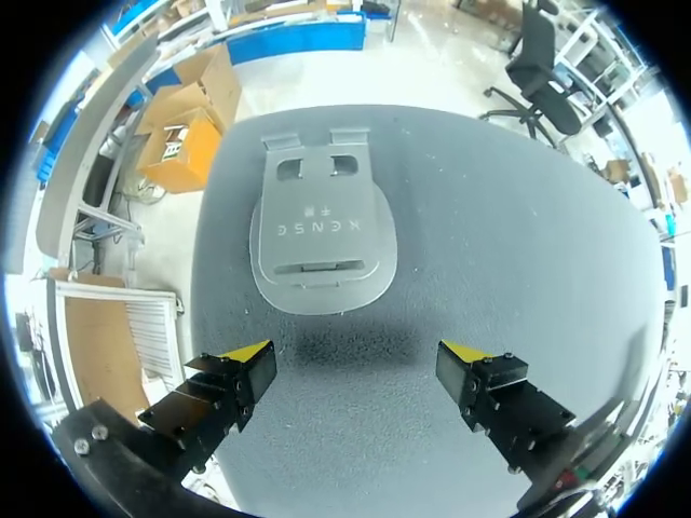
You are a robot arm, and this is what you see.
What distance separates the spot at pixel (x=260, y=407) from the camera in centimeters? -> 11.4
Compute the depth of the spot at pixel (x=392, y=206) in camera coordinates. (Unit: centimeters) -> 13.6
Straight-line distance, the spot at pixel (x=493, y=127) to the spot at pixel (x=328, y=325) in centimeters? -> 22.0
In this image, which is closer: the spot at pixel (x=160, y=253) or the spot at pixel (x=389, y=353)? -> spot at pixel (x=389, y=353)
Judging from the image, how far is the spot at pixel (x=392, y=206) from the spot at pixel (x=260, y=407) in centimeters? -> 15.2
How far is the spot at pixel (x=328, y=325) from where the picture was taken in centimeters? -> 12.4
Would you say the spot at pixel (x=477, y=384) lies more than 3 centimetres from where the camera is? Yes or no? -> Yes
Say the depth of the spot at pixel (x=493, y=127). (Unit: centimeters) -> 15.3
